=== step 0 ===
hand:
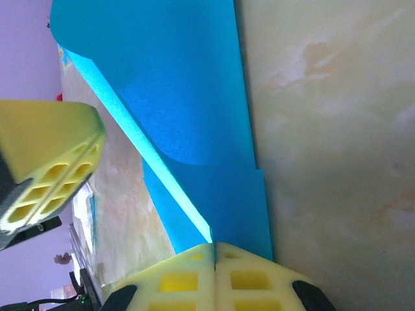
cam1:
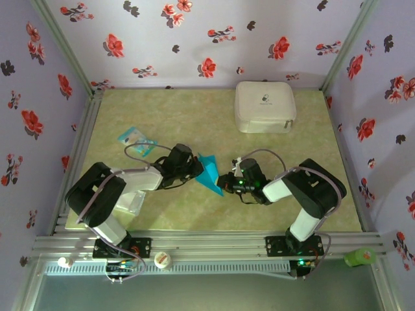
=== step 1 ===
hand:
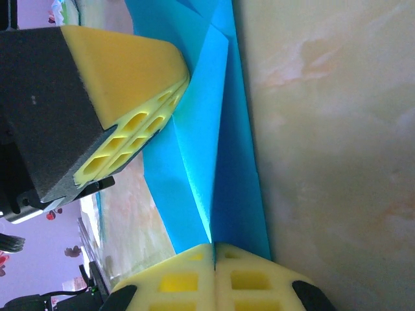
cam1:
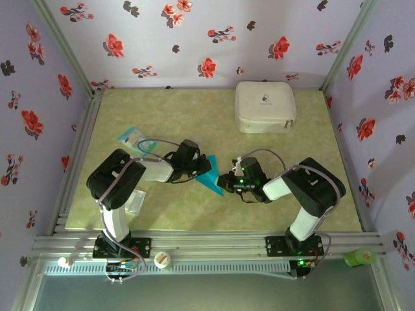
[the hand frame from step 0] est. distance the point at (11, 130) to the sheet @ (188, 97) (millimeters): 71
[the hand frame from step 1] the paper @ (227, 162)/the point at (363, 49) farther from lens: paper @ (227, 162)
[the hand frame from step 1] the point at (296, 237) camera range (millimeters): 72
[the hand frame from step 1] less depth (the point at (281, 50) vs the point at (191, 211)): point at (281, 50)
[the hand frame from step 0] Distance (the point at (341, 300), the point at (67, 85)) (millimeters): 517
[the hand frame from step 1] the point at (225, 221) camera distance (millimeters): 92
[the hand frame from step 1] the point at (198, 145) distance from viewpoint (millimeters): 99
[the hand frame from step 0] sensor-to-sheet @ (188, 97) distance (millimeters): 76
